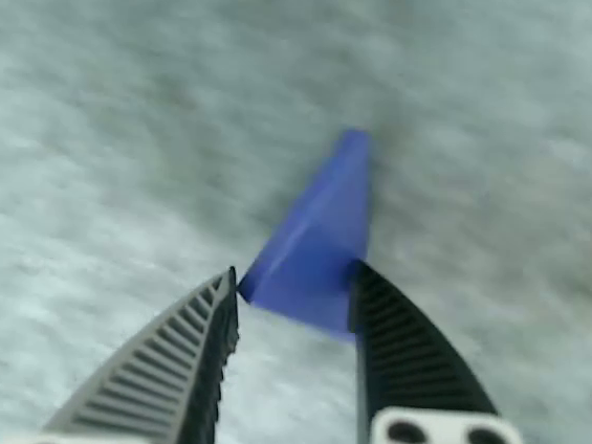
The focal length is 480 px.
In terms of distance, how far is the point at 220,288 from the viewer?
111 millimetres

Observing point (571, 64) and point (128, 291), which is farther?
point (128, 291)

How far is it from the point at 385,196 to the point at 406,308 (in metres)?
0.033

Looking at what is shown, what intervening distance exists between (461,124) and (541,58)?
0.071 ft

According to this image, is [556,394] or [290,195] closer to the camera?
[290,195]

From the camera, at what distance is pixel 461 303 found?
14.8cm

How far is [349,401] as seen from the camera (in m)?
0.165

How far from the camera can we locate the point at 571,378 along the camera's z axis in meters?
0.171

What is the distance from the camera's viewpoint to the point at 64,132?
113 mm

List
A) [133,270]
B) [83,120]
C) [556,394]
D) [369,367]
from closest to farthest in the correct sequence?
1. [369,367]
2. [83,120]
3. [133,270]
4. [556,394]

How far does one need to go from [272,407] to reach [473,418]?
0.102 meters

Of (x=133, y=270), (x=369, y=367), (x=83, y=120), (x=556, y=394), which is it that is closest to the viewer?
(x=369, y=367)

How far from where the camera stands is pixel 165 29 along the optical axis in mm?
103

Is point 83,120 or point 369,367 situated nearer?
point 369,367

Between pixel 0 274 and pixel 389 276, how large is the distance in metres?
0.111

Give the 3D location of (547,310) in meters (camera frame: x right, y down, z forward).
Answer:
(0.078, 0.027, 0.152)

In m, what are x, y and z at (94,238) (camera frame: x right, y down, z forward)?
(-0.055, 0.004, 0.128)

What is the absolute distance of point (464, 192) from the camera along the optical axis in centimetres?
12.7

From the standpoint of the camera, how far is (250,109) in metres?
0.112

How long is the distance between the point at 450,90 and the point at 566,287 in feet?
0.251

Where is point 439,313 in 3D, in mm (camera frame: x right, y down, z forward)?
(44, 28, 150)

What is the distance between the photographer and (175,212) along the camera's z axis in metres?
0.125

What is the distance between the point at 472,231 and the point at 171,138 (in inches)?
3.32
